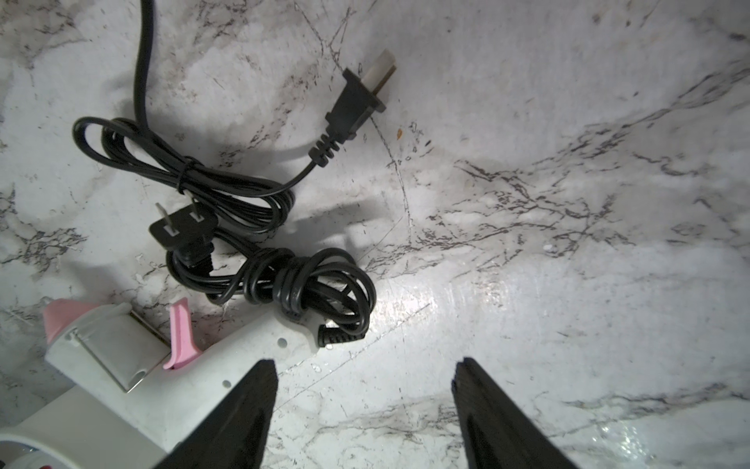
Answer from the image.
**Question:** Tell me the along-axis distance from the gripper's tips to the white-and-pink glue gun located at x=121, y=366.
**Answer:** About 2.0 in

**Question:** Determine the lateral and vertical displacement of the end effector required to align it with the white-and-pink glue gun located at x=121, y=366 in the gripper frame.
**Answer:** Left by 6.2 in, down by 2.5 in

